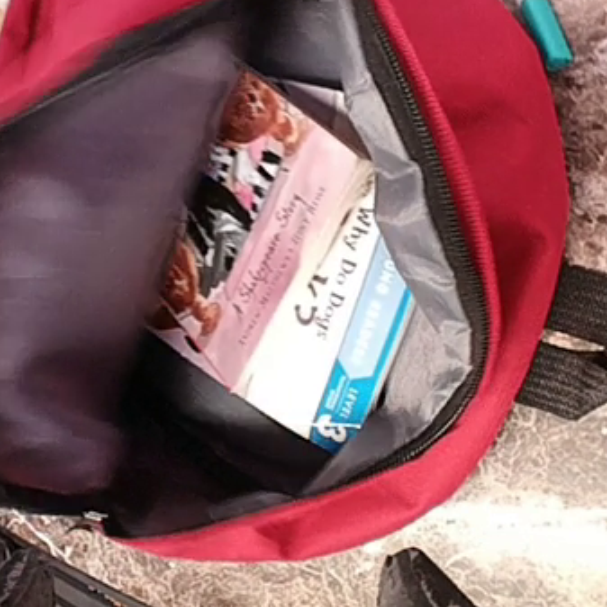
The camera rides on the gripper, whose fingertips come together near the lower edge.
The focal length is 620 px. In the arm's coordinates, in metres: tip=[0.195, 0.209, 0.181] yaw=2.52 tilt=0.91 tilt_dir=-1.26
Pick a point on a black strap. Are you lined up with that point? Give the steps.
Black strap: pixel (568, 384)
Spot straight below the gripper: (537, 413)
Gap right in the picture ≈ 0.012 m
Gap up in the picture ≈ 0.012 m
Picture right, in the arm's axes = (cos(yaw), sin(yaw)) = (cos(2.52), sin(2.52)) = (-0.813, 0.582)
Picture up, in the arm's axes = (-sin(yaw), cos(yaw)) = (-0.582, -0.813)
Move = gap right * picture right + gap up * picture up = 0.012 * (-0.813, 0.582) + 0.012 * (-0.582, -0.813) = (-0.017, -0.003) m
Target = tip + move = (0.195, 0.209) + (-0.017, -0.003) = (0.178, 0.206) m
Distance to move = sqrt((-0.017)^2 + (-0.003)^2) = 0.017 m
Lined up (within 0.02 m)? 0.017 < 0.02, so yes
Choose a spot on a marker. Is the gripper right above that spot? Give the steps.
Marker: pixel (541, 20)
Spot straight below the gripper: (537, 413)
Gap right in the picture ≈ 0.013 m
Gap up in the picture ≈ 0.152 m
Picture right, in the arm's axes = (cos(yaw), sin(yaw)) = (cos(2.52), sin(2.52)) = (-0.813, 0.582)
Picture up, in the arm's axes = (-sin(yaw), cos(yaw)) = (-0.582, -0.813)
Move = gap right * picture right + gap up * picture up = 0.013 * (-0.813, 0.582) + 0.152 * (-0.582, -0.813) = (-0.099, -0.116) m
Target = tip + move = (0.195, 0.209) + (-0.099, -0.116) = (0.096, 0.093) m
Distance to move = sqrt((-0.099)^2 + (-0.116)^2) = 0.153 m
Lined up (within 0.02 m)? 0.153 >= 0.02, so no
